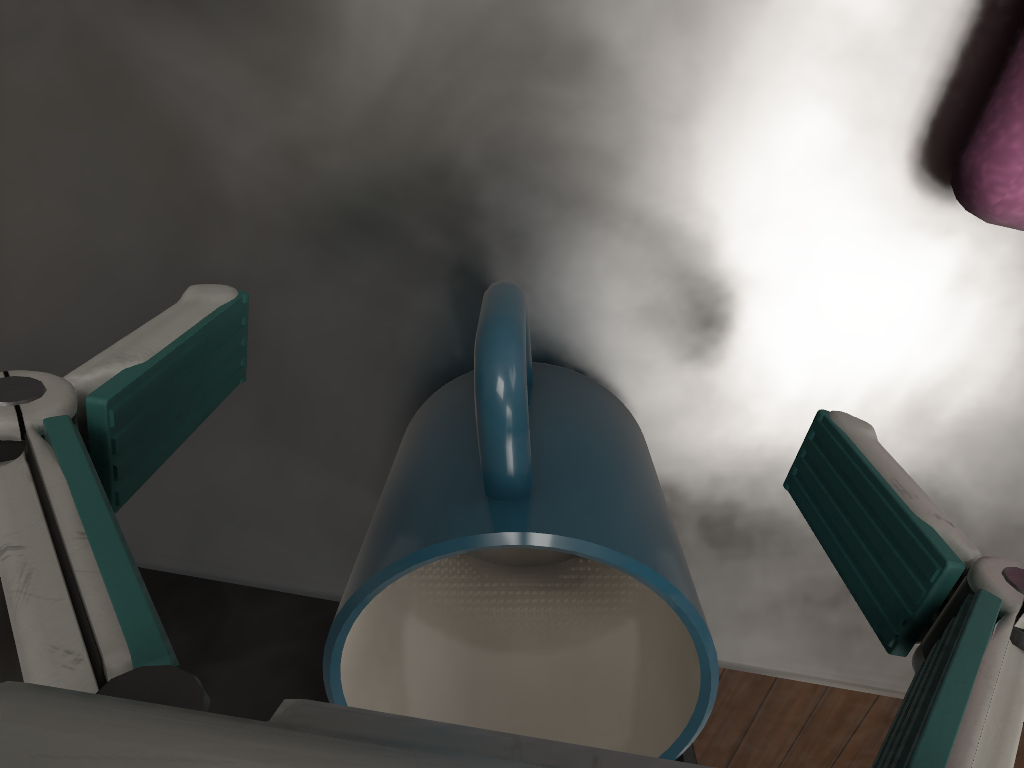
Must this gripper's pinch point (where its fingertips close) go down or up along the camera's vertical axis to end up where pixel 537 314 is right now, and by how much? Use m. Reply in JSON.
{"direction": "up", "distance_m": 0.024}

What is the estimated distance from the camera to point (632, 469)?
174 millimetres

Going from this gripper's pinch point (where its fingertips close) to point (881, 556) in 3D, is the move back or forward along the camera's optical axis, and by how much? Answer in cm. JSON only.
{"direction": "back", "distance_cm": 3.5}

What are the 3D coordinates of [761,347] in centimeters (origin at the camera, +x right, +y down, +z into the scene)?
(7.9, -1.2, 21.1)

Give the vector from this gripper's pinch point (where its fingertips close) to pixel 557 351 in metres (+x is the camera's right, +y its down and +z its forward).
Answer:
(0.010, -0.012, 0.042)

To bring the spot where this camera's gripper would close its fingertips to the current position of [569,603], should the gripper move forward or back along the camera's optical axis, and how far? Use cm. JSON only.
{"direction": "forward", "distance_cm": 5.4}

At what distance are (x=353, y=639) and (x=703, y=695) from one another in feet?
0.27

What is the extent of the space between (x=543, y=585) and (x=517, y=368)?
126mm

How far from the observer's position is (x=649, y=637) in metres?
0.19

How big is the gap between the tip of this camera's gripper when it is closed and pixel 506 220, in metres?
0.06

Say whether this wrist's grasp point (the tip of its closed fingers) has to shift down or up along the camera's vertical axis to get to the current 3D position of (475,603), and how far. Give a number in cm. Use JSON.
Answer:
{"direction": "down", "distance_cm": 7.2}

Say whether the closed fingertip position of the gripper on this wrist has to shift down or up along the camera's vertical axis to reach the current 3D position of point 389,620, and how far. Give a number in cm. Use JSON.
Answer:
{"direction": "down", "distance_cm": 6.5}

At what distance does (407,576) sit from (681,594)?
0.10 m

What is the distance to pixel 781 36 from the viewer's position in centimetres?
17.3

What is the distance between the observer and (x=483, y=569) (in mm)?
242

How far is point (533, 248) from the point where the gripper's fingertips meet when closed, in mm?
50

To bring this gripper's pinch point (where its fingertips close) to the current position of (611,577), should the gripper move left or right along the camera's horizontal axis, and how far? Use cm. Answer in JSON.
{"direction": "right", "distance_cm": 2.8}

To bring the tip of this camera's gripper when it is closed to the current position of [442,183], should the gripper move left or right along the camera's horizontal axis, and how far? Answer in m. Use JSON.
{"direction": "left", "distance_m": 0.025}

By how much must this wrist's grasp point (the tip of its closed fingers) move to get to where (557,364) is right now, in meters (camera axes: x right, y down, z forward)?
(0.010, -0.008, 0.044)

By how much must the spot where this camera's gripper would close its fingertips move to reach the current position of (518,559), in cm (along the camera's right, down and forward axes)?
(-0.3, 6.2, 7.2)
